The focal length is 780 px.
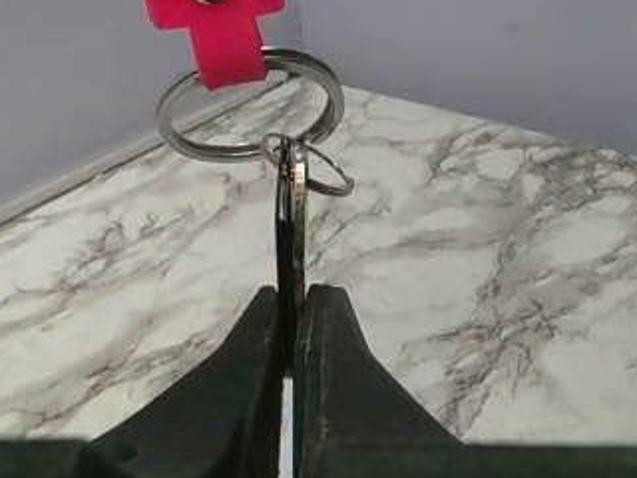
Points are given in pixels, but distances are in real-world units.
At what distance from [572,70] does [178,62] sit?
14.59 inches

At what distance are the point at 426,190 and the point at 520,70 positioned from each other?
7.49 inches

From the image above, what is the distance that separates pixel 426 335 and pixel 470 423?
0.073 m

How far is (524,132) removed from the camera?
69.4cm

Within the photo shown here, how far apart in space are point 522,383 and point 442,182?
0.234 meters

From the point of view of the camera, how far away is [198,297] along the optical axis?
1.683 ft

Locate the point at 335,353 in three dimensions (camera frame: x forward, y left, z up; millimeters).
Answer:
(106, -2, -15)

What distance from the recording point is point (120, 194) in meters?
0.638

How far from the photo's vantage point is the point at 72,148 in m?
0.689

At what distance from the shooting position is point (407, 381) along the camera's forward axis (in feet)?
1.428

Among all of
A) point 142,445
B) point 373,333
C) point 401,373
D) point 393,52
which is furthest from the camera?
point 393,52

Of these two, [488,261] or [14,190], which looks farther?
[14,190]

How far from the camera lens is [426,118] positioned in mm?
730

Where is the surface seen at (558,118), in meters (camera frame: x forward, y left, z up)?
(0.717, -0.223, 0.112)

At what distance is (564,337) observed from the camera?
0.458 m

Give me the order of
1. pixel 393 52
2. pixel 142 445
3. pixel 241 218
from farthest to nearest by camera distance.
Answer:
pixel 393 52
pixel 241 218
pixel 142 445

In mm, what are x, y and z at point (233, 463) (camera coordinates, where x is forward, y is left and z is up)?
(70, 7, -20)

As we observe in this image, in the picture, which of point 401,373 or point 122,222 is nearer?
point 401,373

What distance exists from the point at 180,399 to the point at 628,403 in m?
0.372

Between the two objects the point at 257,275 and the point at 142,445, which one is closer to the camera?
the point at 142,445

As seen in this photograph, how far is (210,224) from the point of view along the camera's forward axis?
0.592 meters

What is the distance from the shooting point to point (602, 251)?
1.738 ft

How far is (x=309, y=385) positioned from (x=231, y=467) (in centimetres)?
2.9
